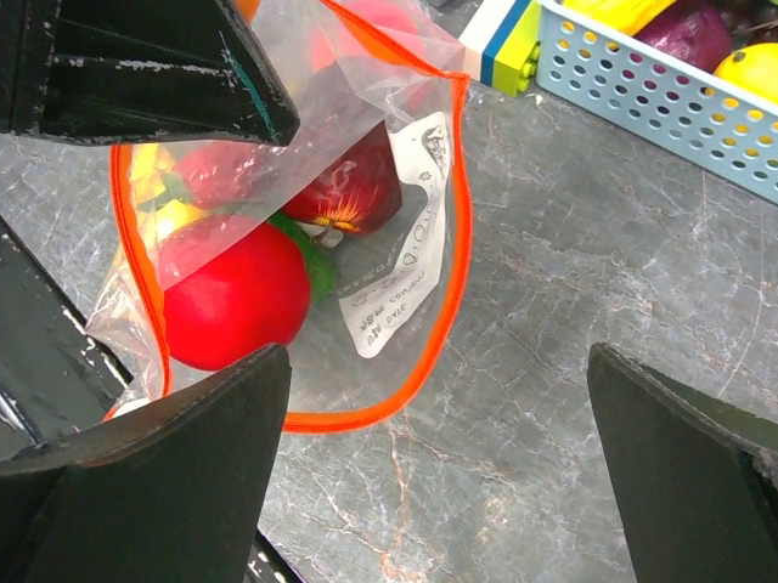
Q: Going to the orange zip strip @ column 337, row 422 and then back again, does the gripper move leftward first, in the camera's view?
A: Yes.
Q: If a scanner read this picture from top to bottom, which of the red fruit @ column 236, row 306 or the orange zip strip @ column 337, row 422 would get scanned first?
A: The red fruit.
